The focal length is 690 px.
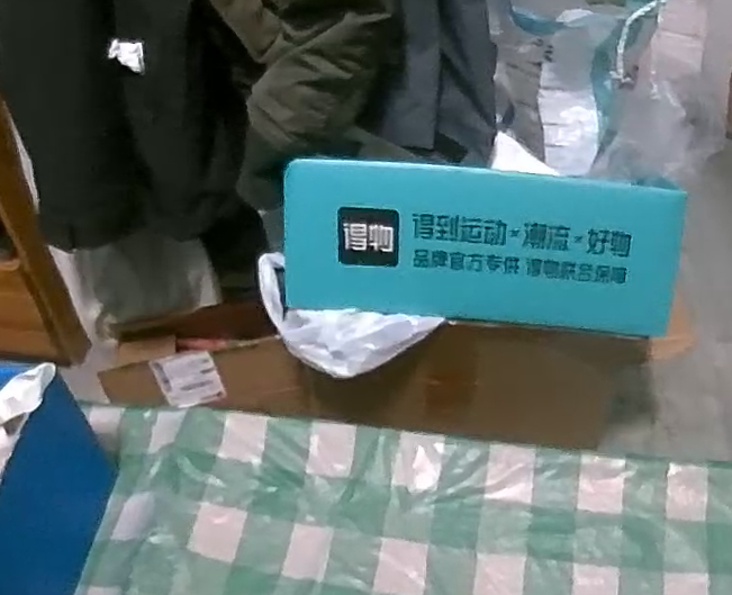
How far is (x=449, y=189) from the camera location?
55.9cm

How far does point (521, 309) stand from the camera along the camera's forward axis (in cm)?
59.1

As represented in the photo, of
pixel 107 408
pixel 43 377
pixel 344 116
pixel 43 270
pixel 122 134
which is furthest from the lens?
pixel 43 270

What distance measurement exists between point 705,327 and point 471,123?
2.240ft

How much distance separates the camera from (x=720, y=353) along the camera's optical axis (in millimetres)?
993

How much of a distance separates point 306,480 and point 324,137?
288 millimetres

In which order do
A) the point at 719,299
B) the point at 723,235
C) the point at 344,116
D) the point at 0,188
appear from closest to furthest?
1. the point at 344,116
2. the point at 0,188
3. the point at 719,299
4. the point at 723,235

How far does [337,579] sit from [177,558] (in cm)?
9.6

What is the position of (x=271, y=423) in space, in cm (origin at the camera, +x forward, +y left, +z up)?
(44.3, 6.1, -8.1)

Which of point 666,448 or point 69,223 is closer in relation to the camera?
point 69,223

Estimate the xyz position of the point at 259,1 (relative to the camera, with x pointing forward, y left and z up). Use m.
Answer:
(0.618, 0.092, 0.287)

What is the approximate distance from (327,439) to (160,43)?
397 millimetres

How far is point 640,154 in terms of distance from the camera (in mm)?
572

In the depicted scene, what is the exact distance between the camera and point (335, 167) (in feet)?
1.85

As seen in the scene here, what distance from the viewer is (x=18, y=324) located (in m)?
0.95

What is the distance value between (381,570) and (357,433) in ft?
0.30

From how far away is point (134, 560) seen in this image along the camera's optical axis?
36.9 centimetres

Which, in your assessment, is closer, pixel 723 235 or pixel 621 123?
pixel 621 123

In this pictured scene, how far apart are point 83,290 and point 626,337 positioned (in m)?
0.65

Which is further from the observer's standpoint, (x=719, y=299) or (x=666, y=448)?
(x=719, y=299)

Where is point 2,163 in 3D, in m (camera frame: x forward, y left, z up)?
(0.806, 0.459, 0.193)

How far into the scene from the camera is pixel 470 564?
0.38m

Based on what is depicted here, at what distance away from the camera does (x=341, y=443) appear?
43.1cm
